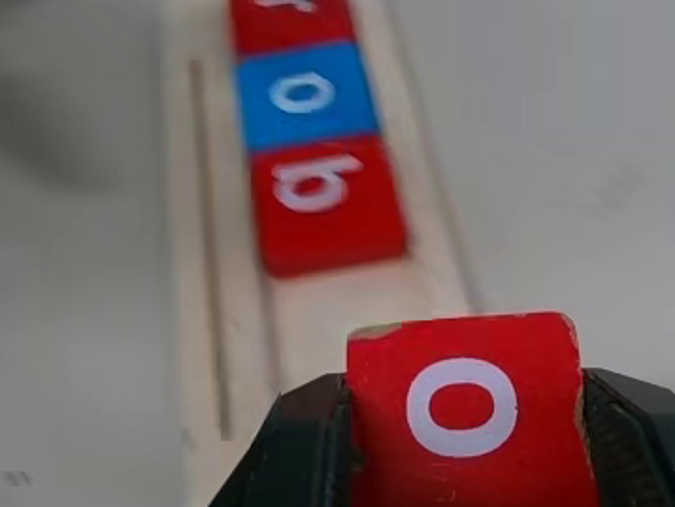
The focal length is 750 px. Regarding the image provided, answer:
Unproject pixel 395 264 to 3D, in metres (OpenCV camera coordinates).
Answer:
(0.013, 0.003, 0.165)

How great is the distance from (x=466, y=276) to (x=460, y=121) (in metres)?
0.047

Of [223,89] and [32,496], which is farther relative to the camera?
[223,89]

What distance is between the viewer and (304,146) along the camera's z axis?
0.573 feet

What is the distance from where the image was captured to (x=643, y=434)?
2.90 inches

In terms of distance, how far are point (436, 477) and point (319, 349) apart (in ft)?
0.230

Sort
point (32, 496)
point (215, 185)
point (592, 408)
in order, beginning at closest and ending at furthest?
point (592, 408) < point (32, 496) < point (215, 185)

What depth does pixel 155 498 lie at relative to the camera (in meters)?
0.141

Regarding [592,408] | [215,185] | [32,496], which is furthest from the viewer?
[215,185]

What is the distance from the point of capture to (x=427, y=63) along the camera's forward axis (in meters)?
0.203

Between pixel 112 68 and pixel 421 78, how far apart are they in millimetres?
84

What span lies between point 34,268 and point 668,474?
14.8 cm

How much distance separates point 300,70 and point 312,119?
0.057 feet

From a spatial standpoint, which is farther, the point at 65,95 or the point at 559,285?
the point at 65,95

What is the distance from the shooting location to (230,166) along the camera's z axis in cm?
18.1

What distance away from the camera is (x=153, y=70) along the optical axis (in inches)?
8.27

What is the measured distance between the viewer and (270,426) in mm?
82

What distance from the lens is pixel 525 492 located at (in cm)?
8.2

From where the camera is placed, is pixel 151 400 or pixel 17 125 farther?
pixel 17 125

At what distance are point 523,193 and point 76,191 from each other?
0.354 feet

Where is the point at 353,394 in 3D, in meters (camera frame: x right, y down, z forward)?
(0.002, 0.018, 0.093)

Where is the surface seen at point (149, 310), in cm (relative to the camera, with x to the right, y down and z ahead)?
(-4.1, 1.3, 16.6)

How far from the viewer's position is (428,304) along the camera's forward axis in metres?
0.158
